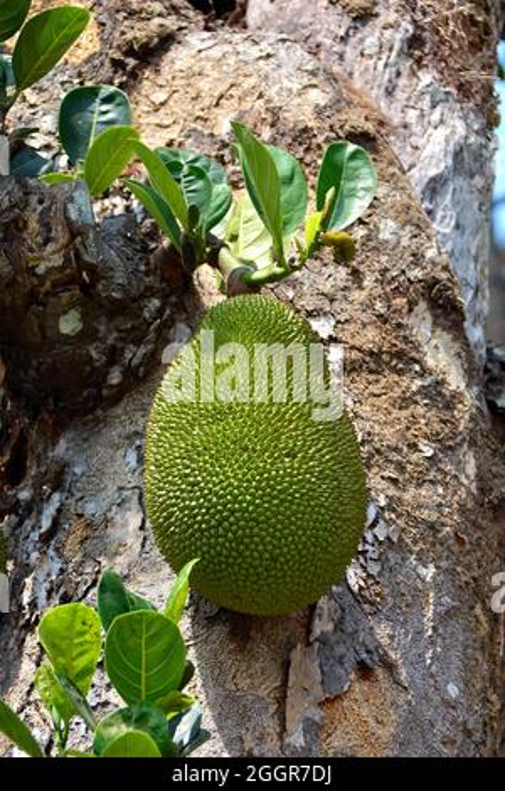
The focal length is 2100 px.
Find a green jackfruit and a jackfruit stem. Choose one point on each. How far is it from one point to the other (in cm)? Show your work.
Green jackfruit: at (253, 470), depth ≈ 188.6 cm
Jackfruit stem: at (249, 271), depth ≈ 208.2 cm
Difference in the image plane ≈ 19.0 cm
Depth difference = 208.2 − 188.6 = 19.6 cm
Distance = √(difference in the image plane² + depth difference²) = √(19.0² + 19.6²) = 27.3 cm
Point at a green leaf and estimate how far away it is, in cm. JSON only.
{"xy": [261, 182], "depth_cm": 199.7}
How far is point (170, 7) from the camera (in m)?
2.521
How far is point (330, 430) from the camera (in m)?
1.932
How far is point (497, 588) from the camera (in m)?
2.176
